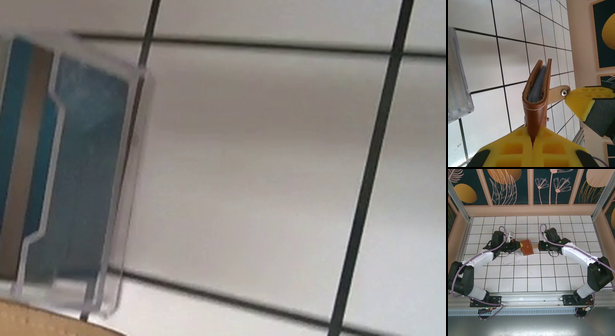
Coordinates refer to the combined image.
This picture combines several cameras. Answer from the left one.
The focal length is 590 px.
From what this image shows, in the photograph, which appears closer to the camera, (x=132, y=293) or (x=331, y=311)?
(x=331, y=311)

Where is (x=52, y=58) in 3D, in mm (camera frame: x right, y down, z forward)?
(-63, -41, 217)

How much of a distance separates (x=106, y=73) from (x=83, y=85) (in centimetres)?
1.4

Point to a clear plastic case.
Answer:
(98,206)

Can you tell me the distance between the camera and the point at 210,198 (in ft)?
0.770

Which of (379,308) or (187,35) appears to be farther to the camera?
(187,35)

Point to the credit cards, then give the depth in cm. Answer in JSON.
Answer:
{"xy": [24, 154], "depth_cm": 20.7}

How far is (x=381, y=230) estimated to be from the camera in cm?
21.5

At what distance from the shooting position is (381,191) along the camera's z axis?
21.8 cm

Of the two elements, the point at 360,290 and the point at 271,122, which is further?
the point at 271,122

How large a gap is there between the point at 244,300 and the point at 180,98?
8.7 centimetres

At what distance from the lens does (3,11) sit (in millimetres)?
286

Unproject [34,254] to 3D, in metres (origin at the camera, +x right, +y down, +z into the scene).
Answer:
(-0.069, 0.031, 0.206)

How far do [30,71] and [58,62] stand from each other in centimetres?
1.2

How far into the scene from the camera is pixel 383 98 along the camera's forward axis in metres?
0.226

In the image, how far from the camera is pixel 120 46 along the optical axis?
0.861 ft

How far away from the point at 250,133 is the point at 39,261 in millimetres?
95

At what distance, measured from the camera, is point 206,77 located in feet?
0.811

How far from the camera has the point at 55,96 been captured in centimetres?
21.7
